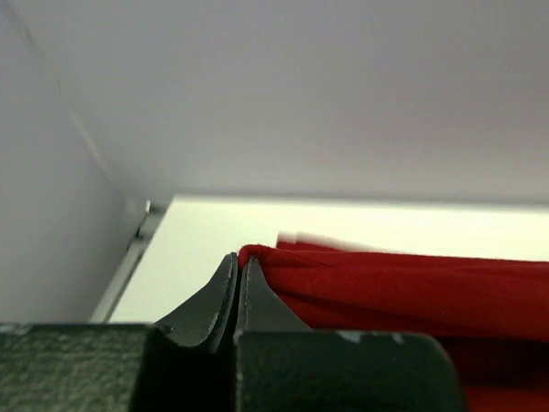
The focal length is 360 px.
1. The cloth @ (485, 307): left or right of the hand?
right
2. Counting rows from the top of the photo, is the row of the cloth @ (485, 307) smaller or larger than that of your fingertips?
larger
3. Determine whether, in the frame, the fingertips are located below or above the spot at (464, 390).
above
